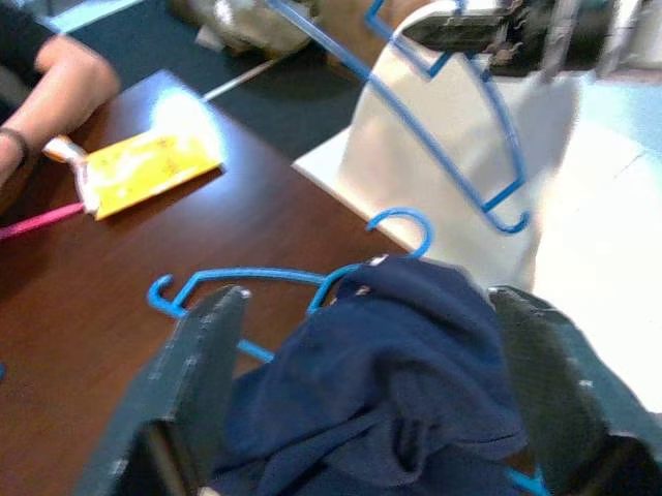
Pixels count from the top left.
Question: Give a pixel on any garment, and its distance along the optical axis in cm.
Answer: x=384, y=372, 24.4 centimeters

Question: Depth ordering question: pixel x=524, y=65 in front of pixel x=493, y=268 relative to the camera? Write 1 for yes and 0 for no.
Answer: 1

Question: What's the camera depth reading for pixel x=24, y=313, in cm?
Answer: about 38.1 centimeters

